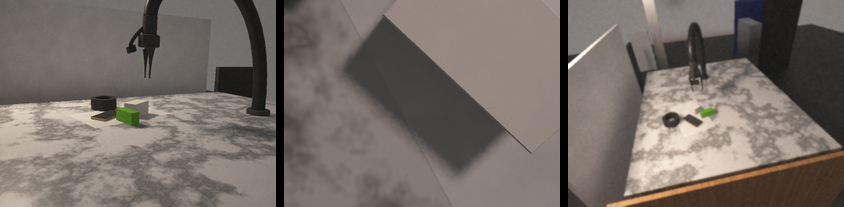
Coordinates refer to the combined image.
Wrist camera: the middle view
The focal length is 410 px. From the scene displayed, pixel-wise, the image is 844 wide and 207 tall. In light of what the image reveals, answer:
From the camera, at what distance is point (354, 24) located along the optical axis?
0.235 meters

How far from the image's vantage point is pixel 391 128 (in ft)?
0.832

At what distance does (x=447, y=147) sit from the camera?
0.843 ft

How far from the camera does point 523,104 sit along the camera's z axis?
0.194 metres

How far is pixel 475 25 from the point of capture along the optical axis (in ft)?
0.601

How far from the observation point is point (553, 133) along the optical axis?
0.198m

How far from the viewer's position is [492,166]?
26.1cm
